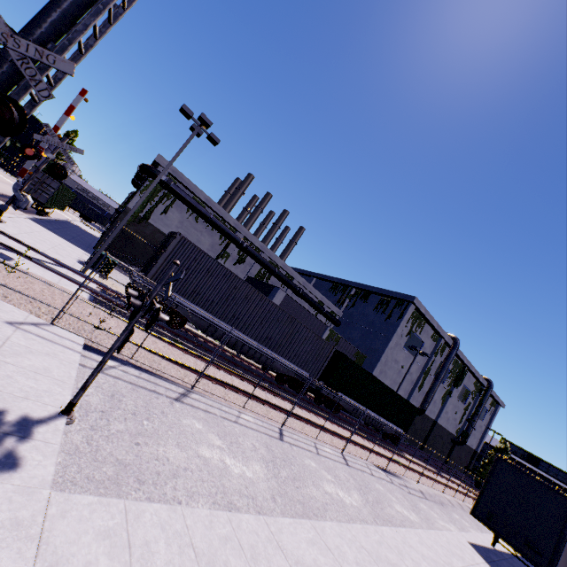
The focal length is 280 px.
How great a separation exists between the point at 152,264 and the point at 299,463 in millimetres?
10190

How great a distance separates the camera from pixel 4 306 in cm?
623

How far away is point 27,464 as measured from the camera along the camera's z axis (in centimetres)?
321

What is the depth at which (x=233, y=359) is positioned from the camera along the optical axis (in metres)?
17.2

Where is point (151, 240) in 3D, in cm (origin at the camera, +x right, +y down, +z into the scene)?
(-1322, -432, 2848)

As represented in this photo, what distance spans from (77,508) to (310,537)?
4.11 m

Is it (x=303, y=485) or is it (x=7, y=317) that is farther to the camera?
(x=303, y=485)

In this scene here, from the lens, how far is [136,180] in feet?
104

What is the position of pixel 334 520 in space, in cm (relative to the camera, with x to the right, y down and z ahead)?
(132, 616, 736)

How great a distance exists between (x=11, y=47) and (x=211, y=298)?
34.6ft

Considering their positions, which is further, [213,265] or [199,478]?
[213,265]

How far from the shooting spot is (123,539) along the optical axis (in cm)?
307

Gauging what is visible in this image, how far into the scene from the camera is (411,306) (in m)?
35.2

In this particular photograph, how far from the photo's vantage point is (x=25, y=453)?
10.9 feet

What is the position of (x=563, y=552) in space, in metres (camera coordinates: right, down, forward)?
(9.87, 9.49, 10.01)

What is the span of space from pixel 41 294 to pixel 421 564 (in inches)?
478

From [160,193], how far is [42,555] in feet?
97.7

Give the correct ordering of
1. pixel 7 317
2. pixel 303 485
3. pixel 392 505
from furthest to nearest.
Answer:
pixel 392 505, pixel 303 485, pixel 7 317

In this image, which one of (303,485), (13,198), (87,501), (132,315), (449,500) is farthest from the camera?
(449,500)

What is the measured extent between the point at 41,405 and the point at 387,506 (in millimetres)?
11916

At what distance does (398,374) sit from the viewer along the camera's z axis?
37.2 meters

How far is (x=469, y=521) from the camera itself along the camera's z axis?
17.6 metres

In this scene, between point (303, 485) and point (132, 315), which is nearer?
point (132, 315)
